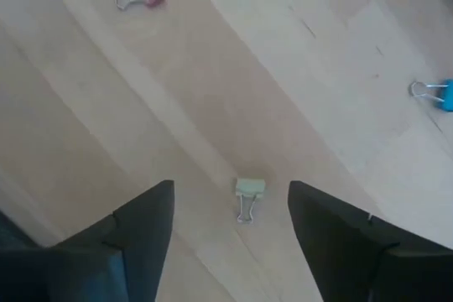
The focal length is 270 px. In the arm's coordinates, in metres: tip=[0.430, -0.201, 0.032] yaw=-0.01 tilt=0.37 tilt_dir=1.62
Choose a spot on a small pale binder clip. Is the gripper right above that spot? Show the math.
Small pale binder clip: pixel (250, 186)
Where the gripper would land: (231, 183)
Offset right in the picture ≈ 0.011 m
Offset up in the picture ≈ -0.002 m
Picture right, in the arm's axes = (cos(yaw), sin(yaw)) = (cos(-0.01), sin(-0.01)) = (1.000, -0.010)
Picture up, in the arm's axes = (-sin(yaw), cos(yaw)) = (0.010, 1.000)
Move = offset right · picture right + offset up · picture up = 0.011 · (1.000, -0.010) + (-0.002) · (0.010, 1.000) = (0.011, -0.002) m
New position = tip + move = (0.430, -0.201) + (0.011, -0.002) = (0.441, -0.203) m
Distance to move = √(0.011² + (-0.002)²) = 0.011 m
Lined up (within 0.02 m)? 0.011 < 0.02, so yes
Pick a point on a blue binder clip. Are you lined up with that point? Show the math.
Blue binder clip: pixel (441, 95)
Where the gripper would land: (231, 183)
Offset right in the picture ≈ 0.114 m
Offset up in the picture ≈ 0.048 m
Picture right, in the arm's axes = (cos(yaw), sin(yaw)) = (cos(-0.01), sin(-0.01)) = (1.000, -0.010)
Picture up, in the arm's axes = (-sin(yaw), cos(yaw)) = (0.010, 1.000)
Move = offset right · picture right + offset up · picture up = 0.114 · (1.000, -0.010) + 0.048 · (0.010, 1.000) = (0.114, 0.047) m
New position = tip + move = (0.430, -0.201) + (0.114, 0.047) = (0.544, -0.154) m
Distance to move = √(0.114² + 0.047²) = 0.123 m
Lined up (within 0.02 m)? 0.123 ≥ 0.02, so no
